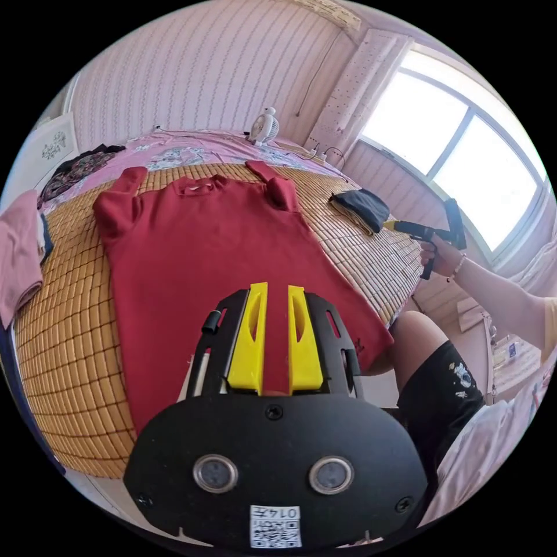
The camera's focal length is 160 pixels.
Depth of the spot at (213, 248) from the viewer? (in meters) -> The z-distance from the camera to the spot at (213, 248) is 0.409m.
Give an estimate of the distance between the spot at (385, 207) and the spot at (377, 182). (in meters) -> The actual distance between the spot at (385, 207) and the spot at (377, 182) is close to 1.372m.
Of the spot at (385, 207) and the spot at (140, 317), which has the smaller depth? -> Of the spot at (385, 207) and the spot at (140, 317), nearest the camera position is the spot at (140, 317).
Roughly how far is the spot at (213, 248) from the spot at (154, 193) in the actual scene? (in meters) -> The spot at (154, 193) lies at a distance from the spot at (213, 248) of about 0.362m.
